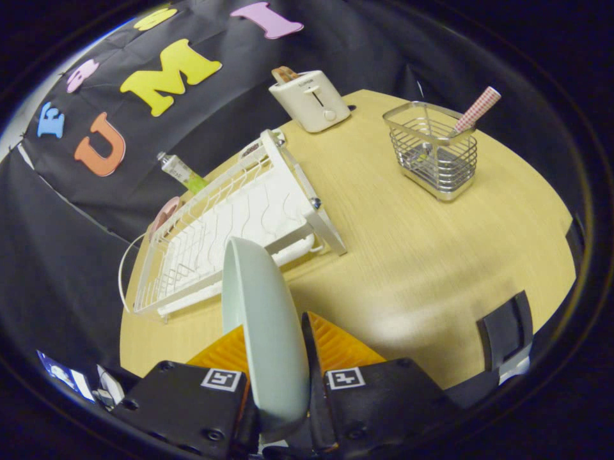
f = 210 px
range to the cream toaster at (311, 99) (centimeters) = 36.3
wooden table (x, y) = (421, 255)
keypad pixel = Keypad not visible.
small bottle visible = Yes.
